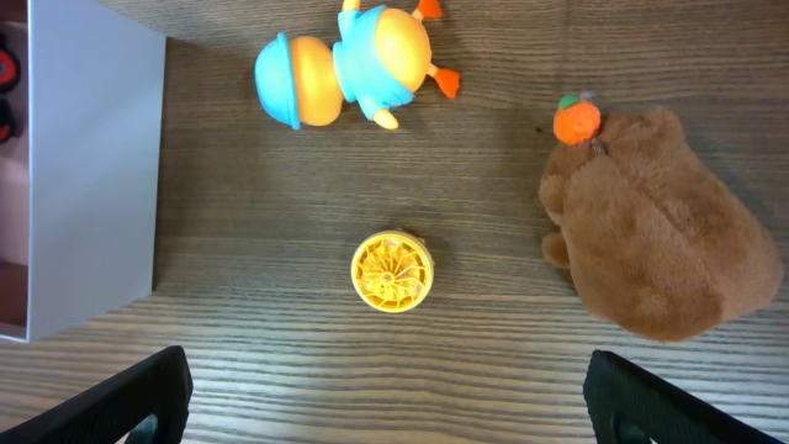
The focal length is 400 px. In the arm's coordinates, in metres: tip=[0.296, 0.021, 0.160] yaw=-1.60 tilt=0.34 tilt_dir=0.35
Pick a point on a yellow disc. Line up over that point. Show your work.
Yellow disc: at (392, 260)
Where the gripper would land: (423, 251)
Offset right in the picture: about -0.019 m
Offset up in the picture: about -0.007 m
Picture right, in the arm's axes = (cos(yaw), sin(yaw)) = (cos(-1.60), sin(-1.60)) = (-0.029, -1.000)
Picture up, in the arm's axes = (-sin(yaw), cos(yaw)) = (1.000, -0.029)
Move = offset right * picture right + offset up * picture up = -0.019 * (-0.029, -1.000) + (-0.007) * (1.000, -0.029) = (-0.006, 0.019) m
New position = tip + move = (0.296, 0.021) + (-0.006, 0.019) = (0.290, 0.040) m
Distance to move = sqrt((-0.006)^2 + 0.019^2) = 0.01992 m
Already lined up (within 0.02 m)? 0.01992 < 0.02, so yes
